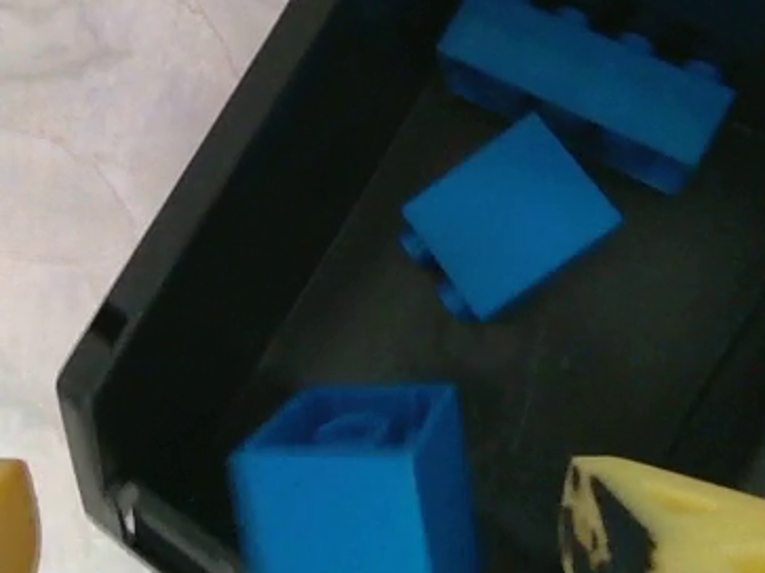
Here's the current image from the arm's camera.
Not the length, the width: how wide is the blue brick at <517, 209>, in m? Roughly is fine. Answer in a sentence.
I'd estimate 0.04 m.
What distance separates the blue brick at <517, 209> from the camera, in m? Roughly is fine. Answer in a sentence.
The depth is 0.19 m.
